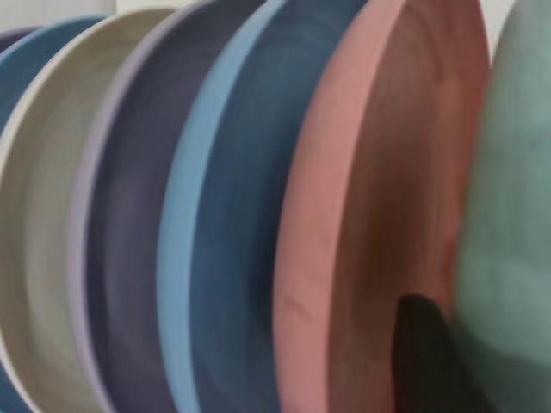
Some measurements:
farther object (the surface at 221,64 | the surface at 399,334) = the surface at 221,64
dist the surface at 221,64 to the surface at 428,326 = 4.1 in
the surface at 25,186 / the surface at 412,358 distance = 6.1 in
